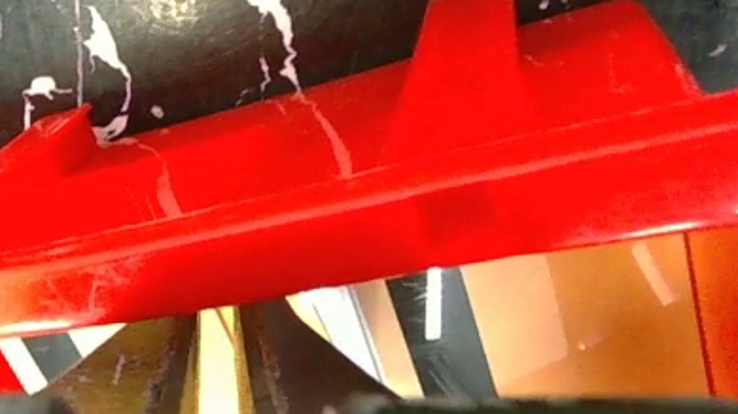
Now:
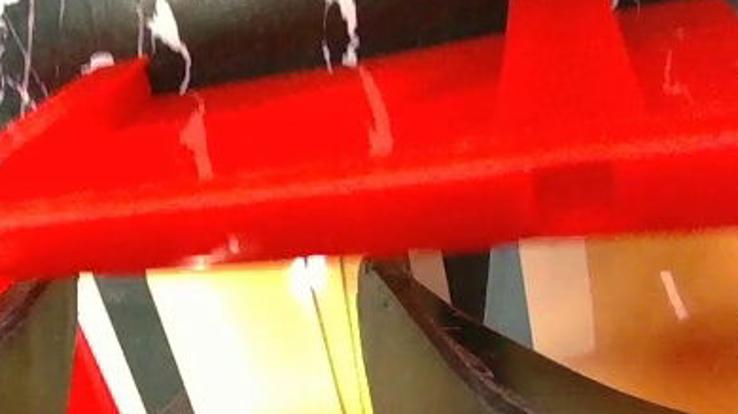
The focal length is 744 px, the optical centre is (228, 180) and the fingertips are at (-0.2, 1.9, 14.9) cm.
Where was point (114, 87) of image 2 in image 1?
[58, 138]
